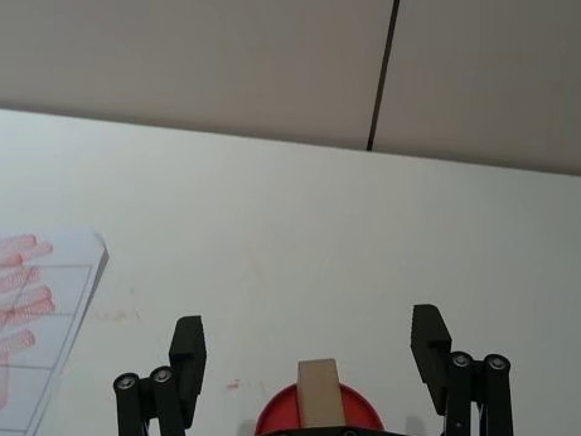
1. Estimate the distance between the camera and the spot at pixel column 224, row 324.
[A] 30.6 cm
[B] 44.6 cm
A
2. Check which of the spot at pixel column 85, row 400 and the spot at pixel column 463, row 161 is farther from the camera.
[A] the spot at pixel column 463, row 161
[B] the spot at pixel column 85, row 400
A
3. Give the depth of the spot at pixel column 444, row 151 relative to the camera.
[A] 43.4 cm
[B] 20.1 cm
A
